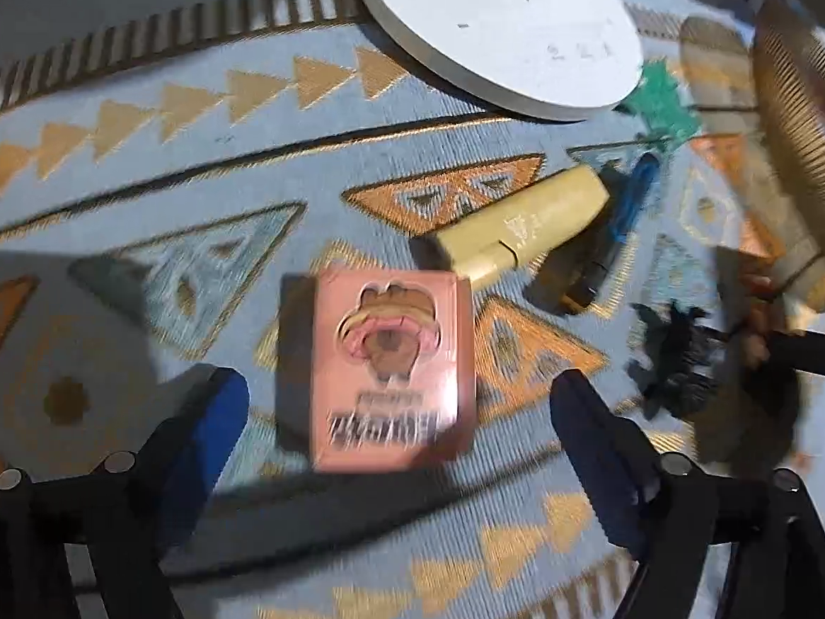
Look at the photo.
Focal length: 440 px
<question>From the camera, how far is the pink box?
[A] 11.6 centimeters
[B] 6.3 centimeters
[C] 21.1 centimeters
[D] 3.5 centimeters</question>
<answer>A</answer>
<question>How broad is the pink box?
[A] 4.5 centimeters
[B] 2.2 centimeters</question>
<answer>A</answer>
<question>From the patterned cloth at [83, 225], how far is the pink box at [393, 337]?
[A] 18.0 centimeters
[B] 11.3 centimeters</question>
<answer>B</answer>
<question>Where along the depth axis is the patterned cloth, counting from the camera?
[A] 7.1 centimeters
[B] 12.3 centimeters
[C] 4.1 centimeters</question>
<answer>B</answer>
